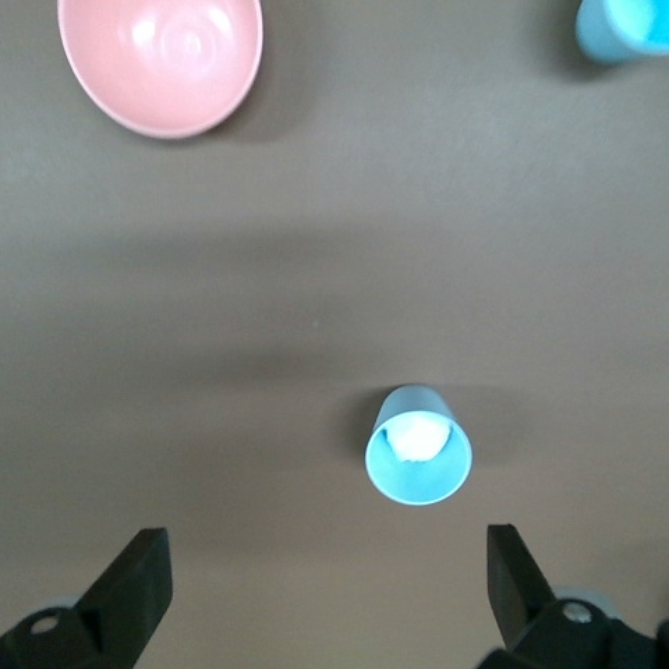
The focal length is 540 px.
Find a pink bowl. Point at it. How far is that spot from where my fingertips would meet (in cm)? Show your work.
Where the fingertips would meet: at (330, 533), depth ≈ 16.4 cm
Pink bowl: at (169, 66), depth ≈ 38.8 cm
Forward = object depth - fingertip depth = 38.8 - 16.4 = 22.4 cm
Right of the fingertips ≈ -13.1 cm
Down from the fingertips ≈ -25.6 cm
Distance = √(forward² + right² + down²) = √(22.4² + (-13.1)² + (-25.6)²) = 36.5 cm
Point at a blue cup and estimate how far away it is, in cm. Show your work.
Location: (420, 456)
Edge pixels: (369, 475), (455, 422)
Span in pixels = √((455 - 369)² + (475 - 422)²) = 101 px
Real span ≈ 8.3 cm
Distance = focal length × real span / span in pixels = 540 × 8.3 / 101 = 44.4 cm
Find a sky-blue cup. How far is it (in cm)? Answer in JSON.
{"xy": [618, 31], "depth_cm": 32.2}
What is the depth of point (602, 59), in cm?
37.6
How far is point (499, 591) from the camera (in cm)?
13.3
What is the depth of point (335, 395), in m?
0.469
